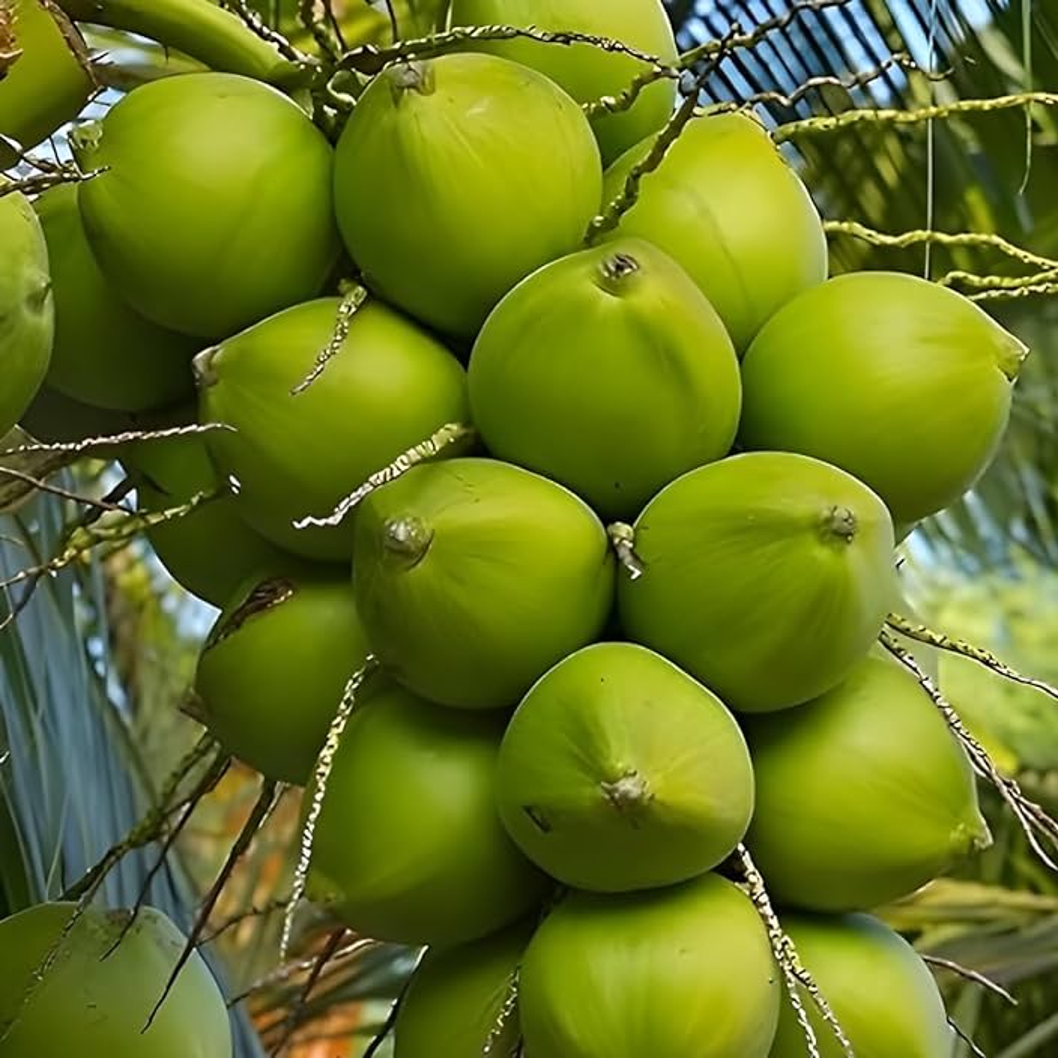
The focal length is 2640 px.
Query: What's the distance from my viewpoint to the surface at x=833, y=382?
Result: 6.0 feet
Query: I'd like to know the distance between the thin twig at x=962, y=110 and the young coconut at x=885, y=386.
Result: 1.0 feet
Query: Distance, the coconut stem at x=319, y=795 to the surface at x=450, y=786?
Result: 0.3 feet
